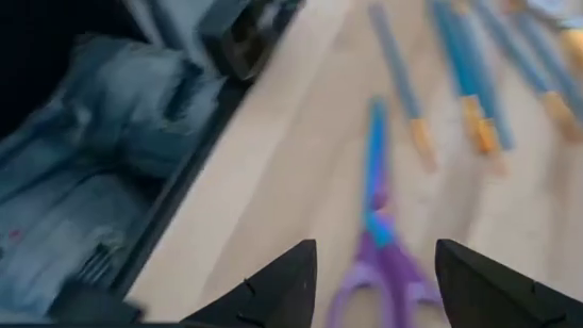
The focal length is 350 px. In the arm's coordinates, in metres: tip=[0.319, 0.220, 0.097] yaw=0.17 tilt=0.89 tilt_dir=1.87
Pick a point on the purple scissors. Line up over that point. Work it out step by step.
Purple scissors: at (388, 288)
Spot straight below the gripper: (386, 309)
Error right in the image ≈ 0.002 m
Error up in the image ≈ 0.011 m
Image right, in the arm's axes = (cos(yaw), sin(yaw)) = (cos(0.17), sin(0.17)) = (0.986, 0.169)
Image up, in the arm's axes = (-sin(yaw), cos(yaw)) = (-0.169, 0.986)
Move = error right * image right + error up * image up = 0.002 * (0.986, 0.169) + 0.011 * (-0.169, 0.986) = (0.000, 0.011) m
Goal = tip + move = (0.319, 0.220) + (0.000, 0.011) = (0.319, 0.231) m
Distance to move = sqrt(0.000^2 + 0.011^2) = 0.011 m
Lined up already (within 0.02 m)? 0.011 < 0.02, so yes
